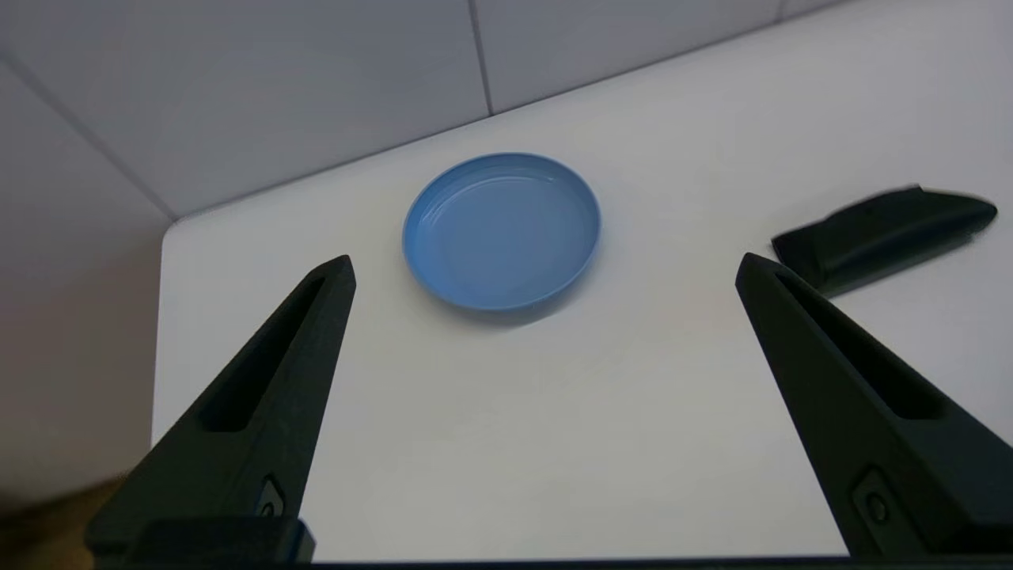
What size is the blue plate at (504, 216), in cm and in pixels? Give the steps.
Real size ≈ 19.9 cm
Opposite edges: (404, 232), (599, 232)
Size in the image = 599 − 404 = 195 px
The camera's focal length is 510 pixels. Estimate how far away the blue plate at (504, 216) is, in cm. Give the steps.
Distance from the camera = focal length × real size ÷ size in the image = 510 × 19.9 ÷ 195 = 52.0 cm
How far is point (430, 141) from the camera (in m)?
0.632
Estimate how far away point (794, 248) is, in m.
0.472
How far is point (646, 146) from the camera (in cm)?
59.0
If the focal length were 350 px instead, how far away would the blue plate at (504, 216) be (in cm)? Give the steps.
Distance from the camera = focal length × real size ÷ size in the image = 350 × 19.9 ÷ 195 = 35.7 cm
